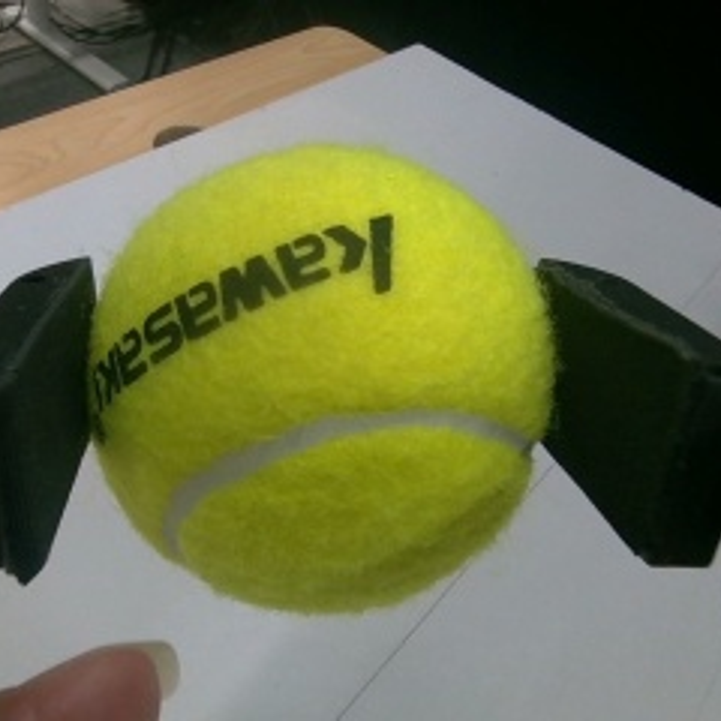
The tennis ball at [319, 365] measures 6.6 cm across.
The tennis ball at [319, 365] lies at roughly 7.7 cm from the camera.
